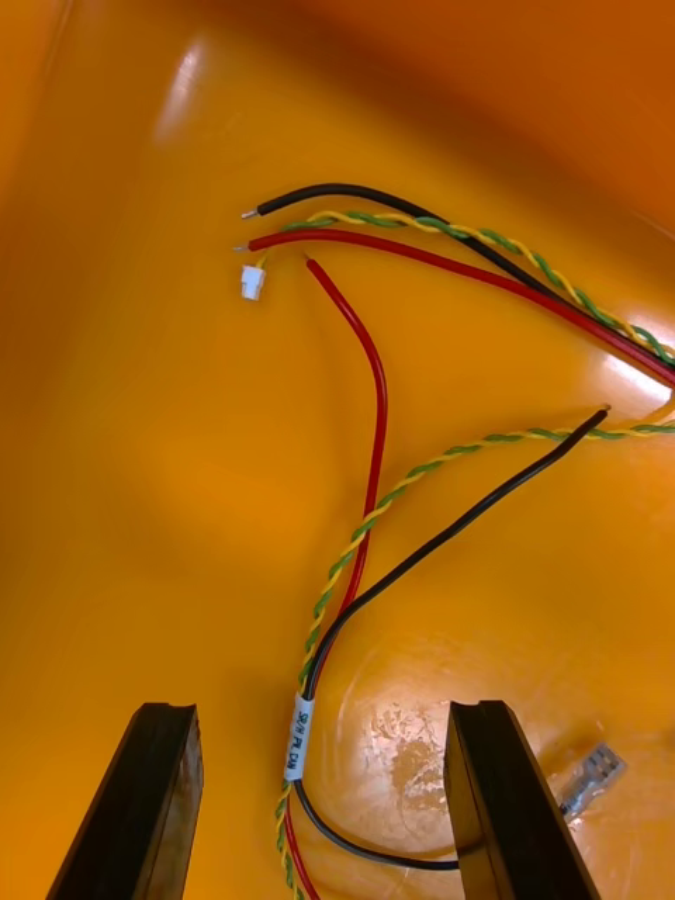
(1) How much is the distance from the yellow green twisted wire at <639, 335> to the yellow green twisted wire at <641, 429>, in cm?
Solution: 1.9
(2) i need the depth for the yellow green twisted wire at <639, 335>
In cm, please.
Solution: 10.7
